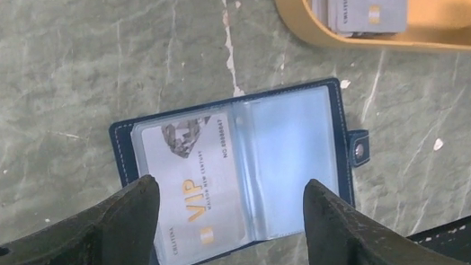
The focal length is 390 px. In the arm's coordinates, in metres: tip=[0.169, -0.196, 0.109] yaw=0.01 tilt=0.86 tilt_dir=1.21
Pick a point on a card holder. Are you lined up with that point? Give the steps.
Card holder: at (232, 153)
Where the gripper would land if lowered straight down: (177, 152)
Gap right in the picture ≈ 0.036 m
Gap up in the picture ≈ -0.002 m
Picture right, in the arm's axes = (cos(yaw), sin(yaw)) = (cos(0.01), sin(0.01)) = (1.000, 0.010)
Picture up, in the arm's axes = (-sin(yaw), cos(yaw)) = (-0.010, 1.000)
Move = gap right × picture right + gap up × picture up = 0.036 × (1.000, 0.010) + (-0.002) × (-0.010, 1.000) = (0.036, -0.002) m
New position = tip + move = (0.169, -0.196) + (0.036, -0.002) = (0.205, -0.198) m
Length of the move = √(0.036² + (-0.002)²) = 0.036 m
Lined up (within 0.02 m)? 0.036 ≥ 0.02, so no
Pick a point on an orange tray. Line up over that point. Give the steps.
Orange tray: at (467, 13)
Where the gripper would land if lowered straight down: (177, 152)
Gap right in the picture ≈ 0.234 m
Gap up in the picture ≈ 0.103 m
Picture right, in the arm's axes = (cos(yaw), sin(yaw)) = (cos(0.01), sin(0.01)) = (1.000, 0.010)
Picture up, in the arm's axes = (-sin(yaw), cos(yaw)) = (-0.010, 1.000)
Move = gap right × picture right + gap up × picture up = 0.234 × (1.000, 0.010) + 0.103 × (-0.010, 1.000) = (0.233, 0.105) m
New position = tip + move = (0.169, -0.196) + (0.233, 0.105) = (0.402, -0.091) m
Length of the move = √(0.233² + 0.105²) = 0.256 m
Already lined up (within 0.02 m)? 0.256 ≥ 0.02, so no
